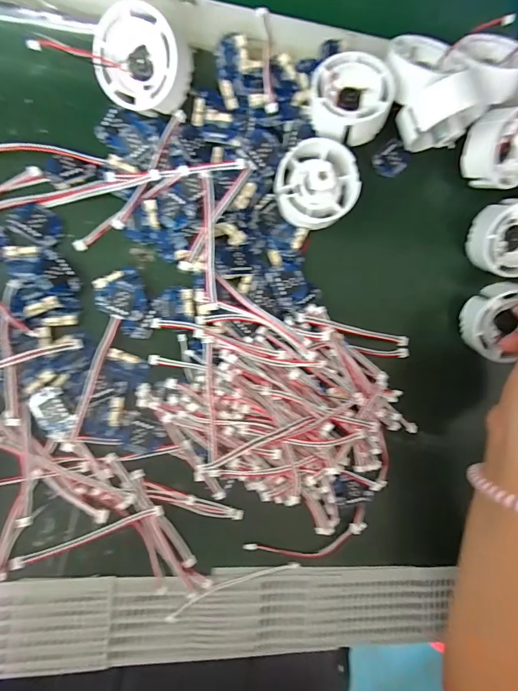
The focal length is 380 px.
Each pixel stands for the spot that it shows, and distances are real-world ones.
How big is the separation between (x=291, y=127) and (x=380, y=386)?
0.19m

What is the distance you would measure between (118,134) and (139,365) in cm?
15.5

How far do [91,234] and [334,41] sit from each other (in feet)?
0.75

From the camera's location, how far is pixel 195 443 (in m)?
0.25

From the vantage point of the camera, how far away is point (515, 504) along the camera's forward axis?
0.22 metres

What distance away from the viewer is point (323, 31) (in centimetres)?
29.1

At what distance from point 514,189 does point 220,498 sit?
1.046ft

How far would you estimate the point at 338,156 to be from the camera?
25.9 cm

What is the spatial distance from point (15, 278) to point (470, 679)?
39.0cm

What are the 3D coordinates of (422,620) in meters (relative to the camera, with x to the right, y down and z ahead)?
(0.118, 0.198, 0.273)

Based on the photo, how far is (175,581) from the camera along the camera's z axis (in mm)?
243

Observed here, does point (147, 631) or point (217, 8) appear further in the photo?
point (217, 8)

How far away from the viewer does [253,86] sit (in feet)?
0.89

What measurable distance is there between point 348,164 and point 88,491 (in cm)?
27.1

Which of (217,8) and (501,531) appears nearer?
(501,531)

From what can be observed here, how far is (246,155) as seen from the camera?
0.824 feet

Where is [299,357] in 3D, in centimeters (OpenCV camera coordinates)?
(2.8, 0.8, 25.7)

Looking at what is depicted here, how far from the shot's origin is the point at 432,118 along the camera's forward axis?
25.8 centimetres

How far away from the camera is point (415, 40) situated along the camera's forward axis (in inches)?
10.78

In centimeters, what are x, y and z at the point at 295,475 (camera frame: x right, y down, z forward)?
(2.4, 8.6, 25.0)

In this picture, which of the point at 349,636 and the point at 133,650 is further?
the point at 349,636
